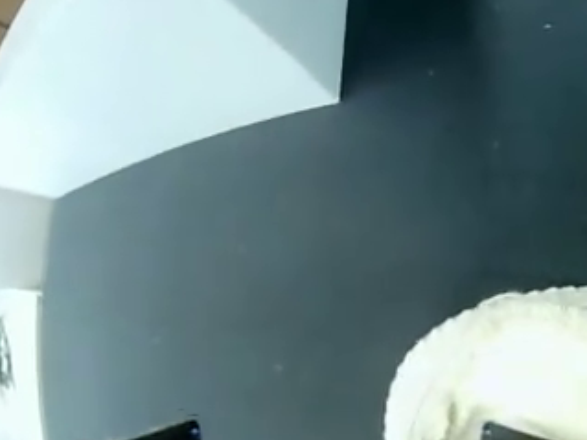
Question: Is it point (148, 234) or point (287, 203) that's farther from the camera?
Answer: point (148, 234)

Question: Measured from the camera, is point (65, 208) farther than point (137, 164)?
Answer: Yes.

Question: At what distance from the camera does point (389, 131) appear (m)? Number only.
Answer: 0.189

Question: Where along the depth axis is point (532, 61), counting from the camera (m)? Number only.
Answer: 0.156

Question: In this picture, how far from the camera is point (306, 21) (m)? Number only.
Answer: 0.179

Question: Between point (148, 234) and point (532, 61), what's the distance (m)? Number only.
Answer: 0.269

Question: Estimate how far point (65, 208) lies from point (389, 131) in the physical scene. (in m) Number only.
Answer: 0.355

